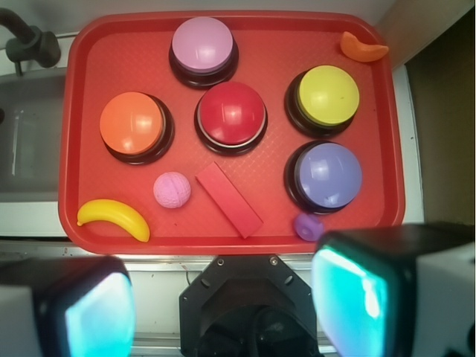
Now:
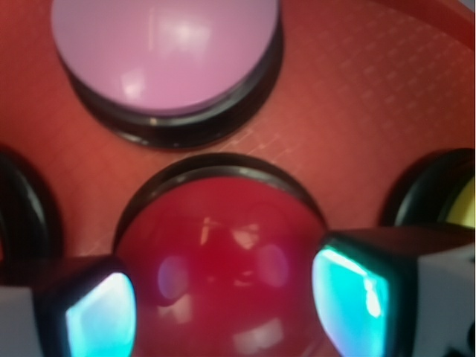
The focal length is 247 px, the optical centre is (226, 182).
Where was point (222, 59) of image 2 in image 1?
[217, 57]
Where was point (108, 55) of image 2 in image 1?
[187, 61]
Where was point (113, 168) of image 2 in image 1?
[186, 102]
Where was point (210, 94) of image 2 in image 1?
[216, 66]
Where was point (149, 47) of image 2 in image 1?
[198, 57]
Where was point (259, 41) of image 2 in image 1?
[226, 51]
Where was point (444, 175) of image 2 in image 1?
[298, 80]
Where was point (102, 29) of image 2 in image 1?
[184, 55]
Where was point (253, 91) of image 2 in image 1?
[228, 66]
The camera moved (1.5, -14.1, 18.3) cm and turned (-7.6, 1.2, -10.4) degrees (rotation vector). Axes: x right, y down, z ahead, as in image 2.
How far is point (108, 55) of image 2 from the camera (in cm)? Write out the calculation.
Match in image 1: (187, 61)
Lens distortion: too large to triangulate
Depth by eye ≈ 7.2 cm
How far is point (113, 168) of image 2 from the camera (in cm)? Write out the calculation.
Match in image 1: (186, 102)
Lens distortion: small
Without the rotation = (186, 102) rotated by (7.6, -1.2, 10.4) degrees = (197, 57)
Disparity in y = 57 − 168 = -111 px
Pixels from centre = 57 − 182 = -125 px
Depth = (focal length × move down − pixels from centre × move ahead) ÷ disparity = (247 × (-14.1) − (-125) × 18.3) ÷ (-111) = (-3482.7 − (-2287.5)) ÷ (-111) = -1195.2 ÷ (-111) = 10.8 cm
